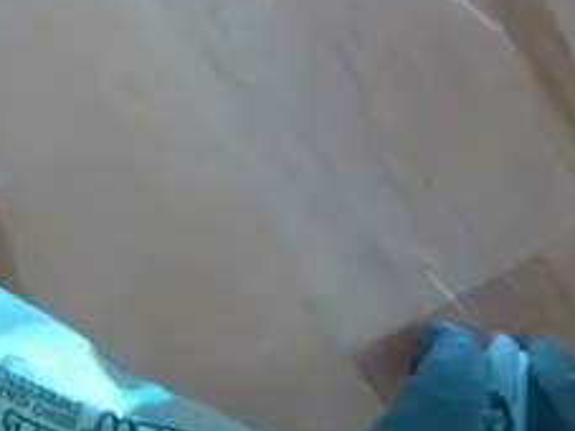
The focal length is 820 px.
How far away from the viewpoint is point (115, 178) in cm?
10.6

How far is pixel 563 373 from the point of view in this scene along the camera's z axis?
0.09m

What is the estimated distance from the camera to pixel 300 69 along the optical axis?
0.320 ft

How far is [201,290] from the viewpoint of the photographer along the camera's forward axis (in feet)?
0.35

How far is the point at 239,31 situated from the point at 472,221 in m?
0.04

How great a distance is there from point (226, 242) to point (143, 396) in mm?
24

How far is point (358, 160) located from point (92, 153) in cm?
3.2

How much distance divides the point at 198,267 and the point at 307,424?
0.03 meters

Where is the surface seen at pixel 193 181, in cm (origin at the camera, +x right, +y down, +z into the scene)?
(-1.1, -0.4, 10.4)

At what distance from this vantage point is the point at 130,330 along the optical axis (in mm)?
111

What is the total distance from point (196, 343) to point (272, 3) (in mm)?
44

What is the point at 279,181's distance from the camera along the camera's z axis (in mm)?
101

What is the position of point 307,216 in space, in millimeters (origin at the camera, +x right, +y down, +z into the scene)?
(3, 0, 102)

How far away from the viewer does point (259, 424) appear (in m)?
0.11

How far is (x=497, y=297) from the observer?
100 millimetres

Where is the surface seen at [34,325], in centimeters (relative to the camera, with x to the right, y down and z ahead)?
(-3.2, 1.4, 11.2)

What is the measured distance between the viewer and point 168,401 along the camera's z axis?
4.37 inches

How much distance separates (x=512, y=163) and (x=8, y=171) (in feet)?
0.20

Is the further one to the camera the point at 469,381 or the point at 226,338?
the point at 226,338
